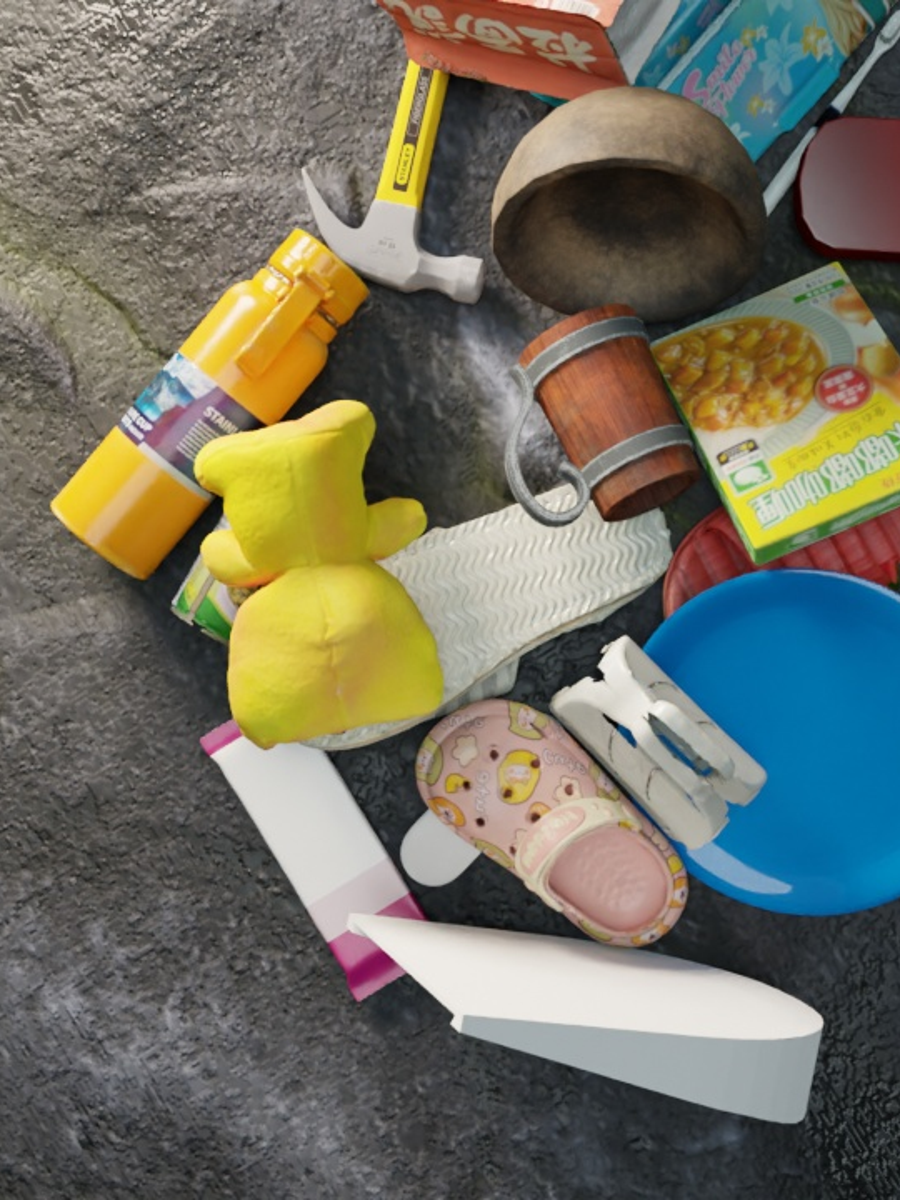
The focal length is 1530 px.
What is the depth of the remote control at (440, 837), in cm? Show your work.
Edge pixels: (507, 703), (429, 886)
Actual size across the line of sight ≈ 12.7 cm
Size in pixels = sqrt((507 - 429)^2 + (886 - 703)^2) = 199 px
Distance = focal length * actual size / size in pixels = 1530 * 12.7 / 199 = 97.6 cm
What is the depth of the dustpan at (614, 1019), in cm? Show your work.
Edge pixels: (349, 926), (817, 1055)
Actual size across the line of sight ≈ 27.8 cm
Size in pixels = sqrt((817 - 349)^2 + (1055 - 926)^2) = 485 px
Distance = focal length * actual size / size in pixels = 1530 * 27.8 / 485 = 87.7 cm
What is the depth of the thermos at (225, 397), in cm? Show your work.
Edge pixels: (337, 256), (93, 551)
Actual size across the line of sight ≈ 23.8 cm
Size in pixels = sqrt((337 - 93)^2 + (551 - 256)^2) = 383 px
Distance = focal length * actual size / size in pixels = 1530 * 23.8 / 383 = 95.1 cm
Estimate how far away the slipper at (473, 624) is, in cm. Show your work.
Edge pixels: (304, 743), (670, 558)
Actual size across the line of sight ≈ 25.8 cm
Size in pixels = sqrt((670 - 304)^2 + (743 - 558)^2) = 410 px
Distance = focal length * actual size / size in pixels = 1530 * 25.8 / 410 = 96.3 cm
